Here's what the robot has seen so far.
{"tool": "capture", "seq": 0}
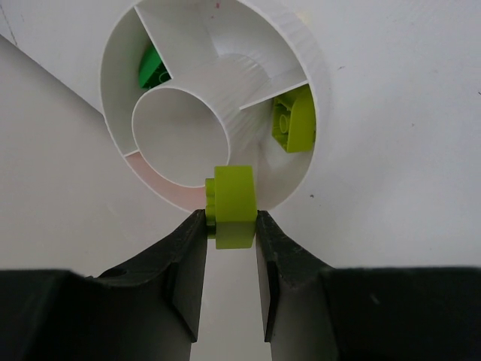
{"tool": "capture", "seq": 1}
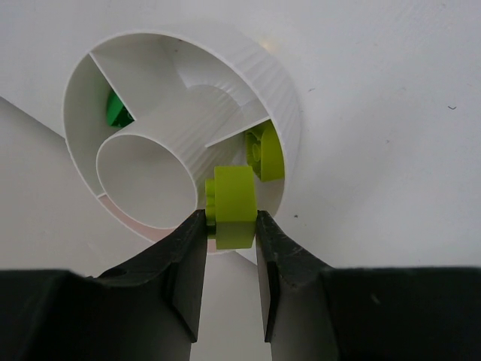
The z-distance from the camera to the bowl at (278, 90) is 16.4 centimetres.
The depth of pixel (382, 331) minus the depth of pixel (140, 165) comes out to -16.6 centimetres.
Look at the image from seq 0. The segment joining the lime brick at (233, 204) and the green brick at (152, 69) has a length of 13.0 centimetres.
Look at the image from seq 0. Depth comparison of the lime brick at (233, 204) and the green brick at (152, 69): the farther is the green brick.
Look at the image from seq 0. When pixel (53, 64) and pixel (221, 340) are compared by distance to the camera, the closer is pixel (221, 340).
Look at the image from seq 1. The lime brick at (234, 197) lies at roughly 14.2 centimetres from the camera.
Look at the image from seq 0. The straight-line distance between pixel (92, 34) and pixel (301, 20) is 20.1 centimetres.
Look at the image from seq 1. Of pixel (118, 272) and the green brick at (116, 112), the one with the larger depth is the green brick at (116, 112).
